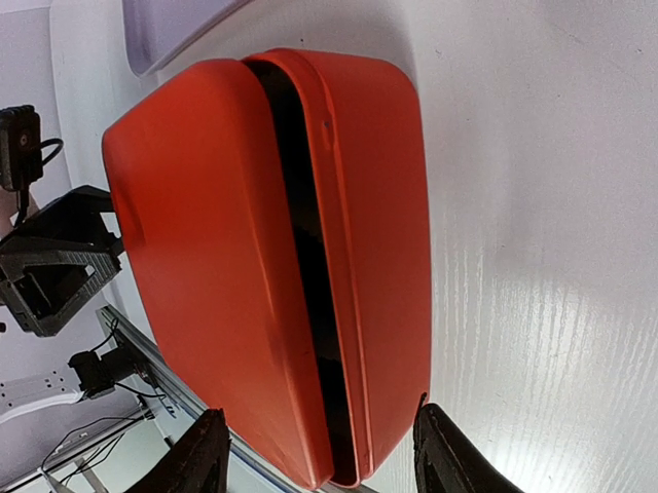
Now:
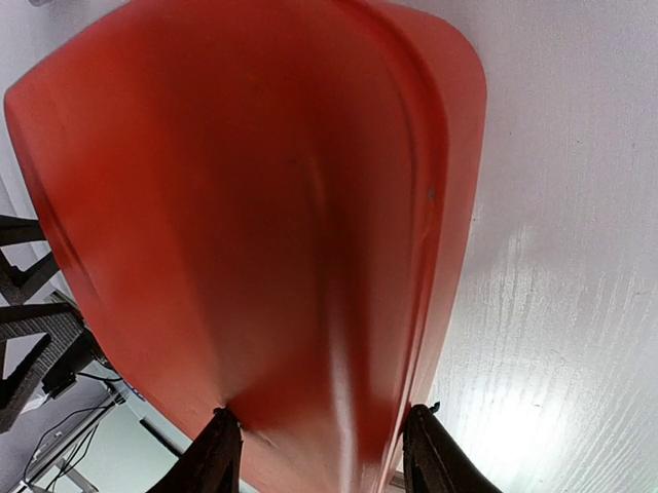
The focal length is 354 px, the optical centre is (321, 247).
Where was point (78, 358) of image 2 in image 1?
[120, 369]
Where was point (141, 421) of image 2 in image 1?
[165, 439]
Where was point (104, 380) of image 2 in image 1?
[138, 394]
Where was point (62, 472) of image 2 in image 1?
[79, 470]
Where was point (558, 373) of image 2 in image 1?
[500, 412]
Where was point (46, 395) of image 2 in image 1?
[82, 393]
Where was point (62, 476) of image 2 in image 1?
[78, 473]
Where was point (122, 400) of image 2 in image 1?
[152, 416]
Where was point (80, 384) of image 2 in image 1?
[116, 393]
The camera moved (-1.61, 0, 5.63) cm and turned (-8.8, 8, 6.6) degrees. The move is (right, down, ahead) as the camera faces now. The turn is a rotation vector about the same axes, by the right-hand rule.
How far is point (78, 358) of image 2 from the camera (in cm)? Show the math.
Match in image 1: (120, 369)
Lens distortion: too large to triangulate
Estimated depth ≈ 50.4 cm
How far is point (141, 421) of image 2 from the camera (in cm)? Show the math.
Match in image 1: (165, 439)
Lens distortion: too large to triangulate
Estimated depth ≈ 78.7 cm
